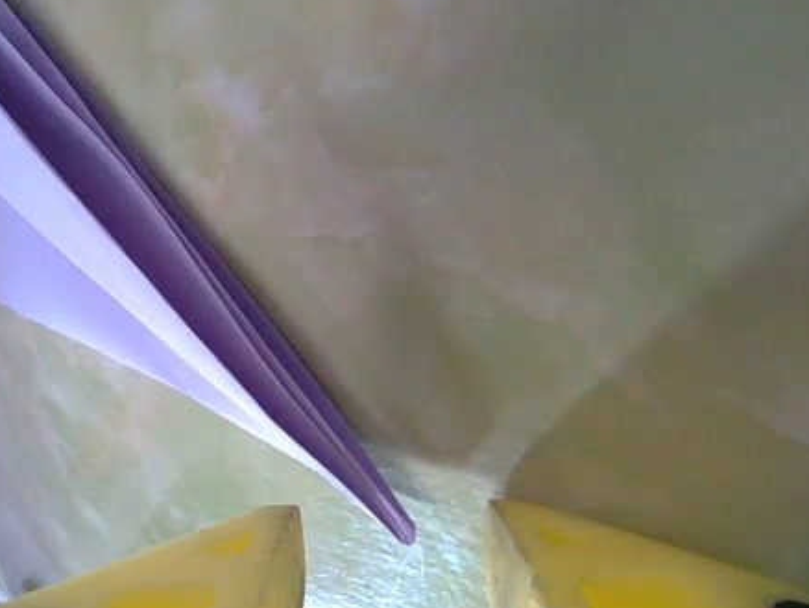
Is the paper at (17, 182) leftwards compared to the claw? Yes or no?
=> yes
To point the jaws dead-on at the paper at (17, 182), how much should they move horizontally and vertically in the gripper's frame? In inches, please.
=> left 2.7 in; up 1.1 in
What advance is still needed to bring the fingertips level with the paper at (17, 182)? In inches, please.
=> 2.1 in
